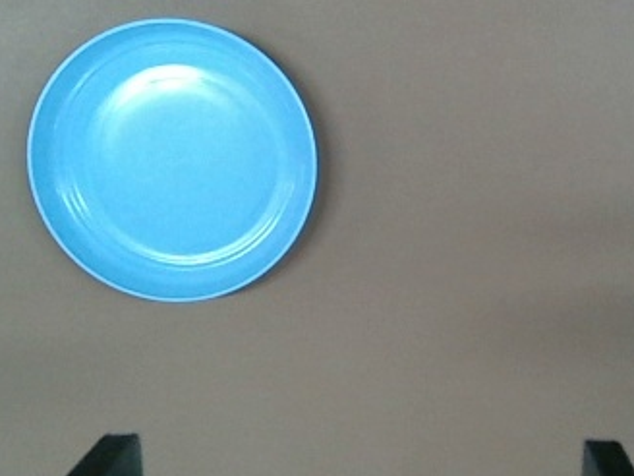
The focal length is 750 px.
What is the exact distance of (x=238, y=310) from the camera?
0.575 metres

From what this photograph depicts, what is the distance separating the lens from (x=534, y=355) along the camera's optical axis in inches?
22.27

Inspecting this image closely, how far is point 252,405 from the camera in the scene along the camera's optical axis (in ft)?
1.940

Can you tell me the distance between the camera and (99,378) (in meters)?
0.595

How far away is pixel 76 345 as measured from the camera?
591 millimetres

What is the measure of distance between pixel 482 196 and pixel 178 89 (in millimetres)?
231

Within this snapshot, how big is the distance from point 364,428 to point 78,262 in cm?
24.4

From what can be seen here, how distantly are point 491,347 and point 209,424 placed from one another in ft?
0.733

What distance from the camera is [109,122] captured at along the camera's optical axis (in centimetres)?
54.8

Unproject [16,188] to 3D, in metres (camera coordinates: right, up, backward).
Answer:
(-0.214, 0.037, -0.569)

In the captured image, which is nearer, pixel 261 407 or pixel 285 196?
pixel 285 196

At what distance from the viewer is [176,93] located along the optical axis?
0.540m

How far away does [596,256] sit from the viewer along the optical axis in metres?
0.545

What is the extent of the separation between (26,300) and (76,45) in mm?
191

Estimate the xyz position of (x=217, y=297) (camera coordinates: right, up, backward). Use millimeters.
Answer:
(-70, -41, -555)

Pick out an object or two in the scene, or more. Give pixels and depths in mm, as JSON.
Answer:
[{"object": "blue plate", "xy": [172, 159], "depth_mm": 551}]

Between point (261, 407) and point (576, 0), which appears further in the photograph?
point (261, 407)

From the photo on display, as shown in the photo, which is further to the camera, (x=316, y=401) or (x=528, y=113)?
(x=316, y=401)
